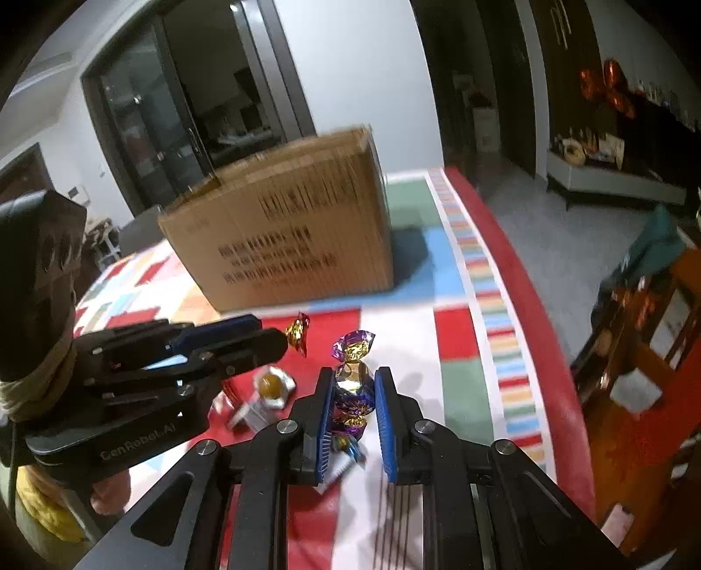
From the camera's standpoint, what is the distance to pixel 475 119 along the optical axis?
244.0cm

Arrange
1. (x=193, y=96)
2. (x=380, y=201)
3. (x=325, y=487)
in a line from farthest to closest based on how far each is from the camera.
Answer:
(x=193, y=96) > (x=380, y=201) > (x=325, y=487)

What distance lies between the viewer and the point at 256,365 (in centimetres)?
13.1

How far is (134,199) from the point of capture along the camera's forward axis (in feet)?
4.763

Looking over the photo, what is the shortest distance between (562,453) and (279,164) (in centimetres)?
42.8

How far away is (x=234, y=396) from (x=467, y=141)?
11.713 ft

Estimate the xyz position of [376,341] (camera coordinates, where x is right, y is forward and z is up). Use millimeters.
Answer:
(19, 244, -36)

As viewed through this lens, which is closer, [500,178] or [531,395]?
[531,395]

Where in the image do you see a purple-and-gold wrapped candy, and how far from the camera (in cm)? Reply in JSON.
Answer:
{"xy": [353, 382], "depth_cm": 11.4}

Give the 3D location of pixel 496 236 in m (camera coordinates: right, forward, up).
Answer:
(0.182, 0.305, 0.083)

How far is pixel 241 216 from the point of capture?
223mm

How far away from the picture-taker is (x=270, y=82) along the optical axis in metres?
1.090

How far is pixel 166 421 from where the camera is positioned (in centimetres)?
6.8

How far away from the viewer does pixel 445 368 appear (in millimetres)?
207

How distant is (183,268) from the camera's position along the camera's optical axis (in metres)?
0.490

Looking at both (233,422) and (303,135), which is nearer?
(233,422)

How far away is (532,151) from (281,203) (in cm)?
276.9

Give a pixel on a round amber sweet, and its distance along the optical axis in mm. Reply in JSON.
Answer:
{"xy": [272, 386], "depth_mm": 219}

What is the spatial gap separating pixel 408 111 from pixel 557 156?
1.386 metres
